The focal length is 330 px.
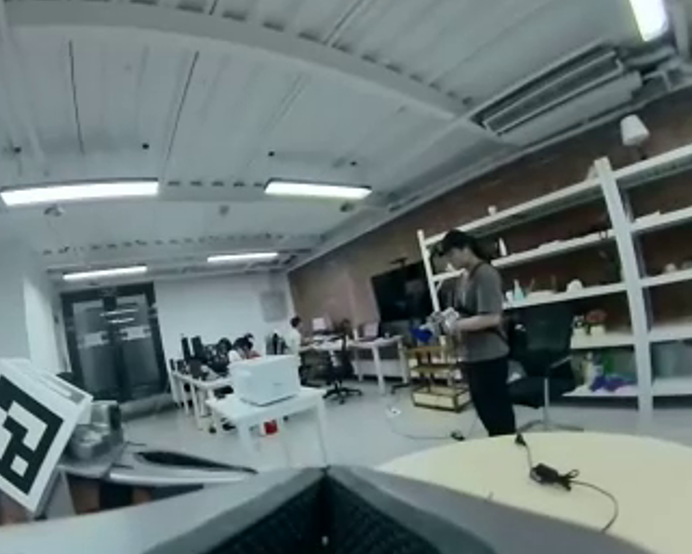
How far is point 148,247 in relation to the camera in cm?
438.1

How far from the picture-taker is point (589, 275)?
2757mm

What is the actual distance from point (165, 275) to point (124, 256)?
75.2 centimetres

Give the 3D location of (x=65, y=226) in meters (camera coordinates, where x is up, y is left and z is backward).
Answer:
(0.663, 3.272, -3.073)

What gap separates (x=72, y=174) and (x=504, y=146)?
14.080ft

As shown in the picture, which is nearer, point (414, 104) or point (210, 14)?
point (210, 14)

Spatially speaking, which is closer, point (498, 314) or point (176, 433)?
point (498, 314)

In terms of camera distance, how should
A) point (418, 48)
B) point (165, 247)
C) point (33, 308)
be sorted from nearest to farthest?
point (418, 48) < point (33, 308) < point (165, 247)

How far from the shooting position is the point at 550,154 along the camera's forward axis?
298.1 cm

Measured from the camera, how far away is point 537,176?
3.12 metres

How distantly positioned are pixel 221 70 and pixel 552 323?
114.62 inches

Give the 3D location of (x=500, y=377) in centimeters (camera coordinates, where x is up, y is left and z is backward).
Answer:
(-59.9, -94.8, -182.6)

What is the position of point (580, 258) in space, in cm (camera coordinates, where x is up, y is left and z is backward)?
(21.2, -229.1, -282.3)

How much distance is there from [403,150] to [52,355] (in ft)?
18.06

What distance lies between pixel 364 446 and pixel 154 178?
2.84 metres

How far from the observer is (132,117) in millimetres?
1971

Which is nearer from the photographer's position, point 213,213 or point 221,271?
point 213,213

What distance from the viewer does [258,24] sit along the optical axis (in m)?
1.58

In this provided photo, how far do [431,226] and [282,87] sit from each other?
8.922 feet

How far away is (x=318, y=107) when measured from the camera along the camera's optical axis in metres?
2.48

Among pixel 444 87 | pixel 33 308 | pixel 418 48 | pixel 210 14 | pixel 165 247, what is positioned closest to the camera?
pixel 210 14

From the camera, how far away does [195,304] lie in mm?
4968

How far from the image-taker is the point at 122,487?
5.71 inches
